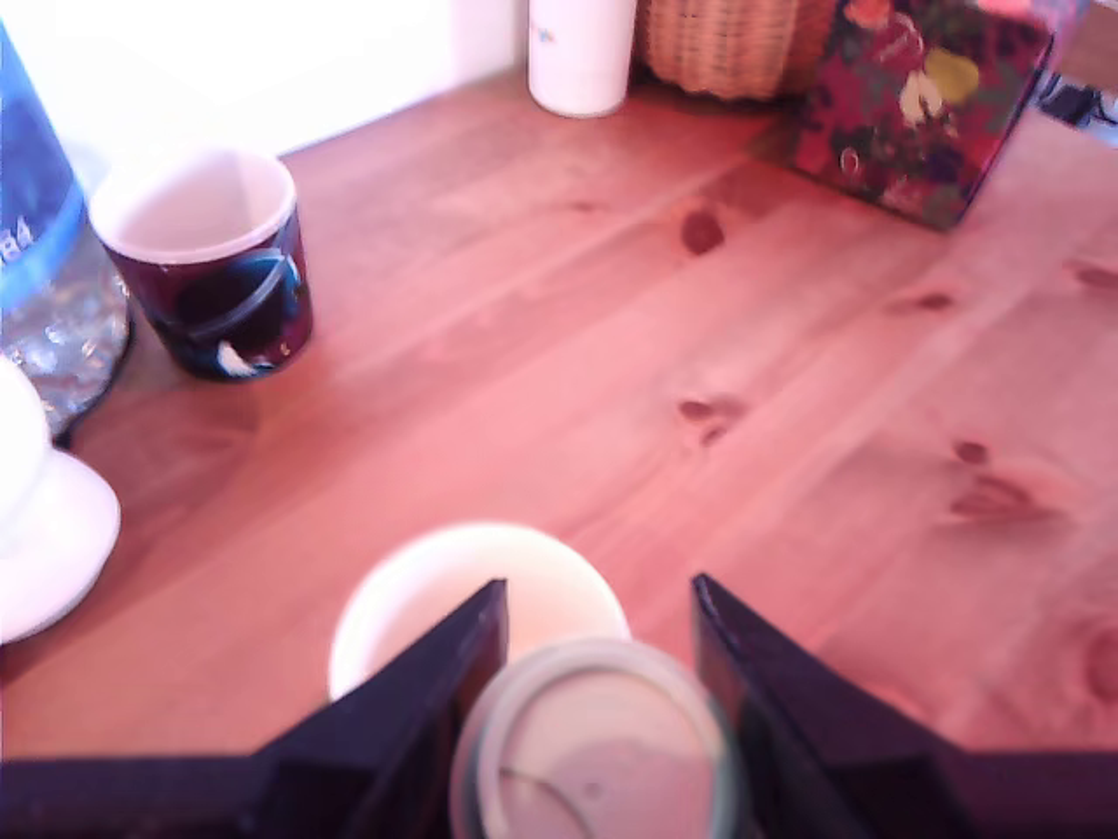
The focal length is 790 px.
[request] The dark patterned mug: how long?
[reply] 10.1 cm.
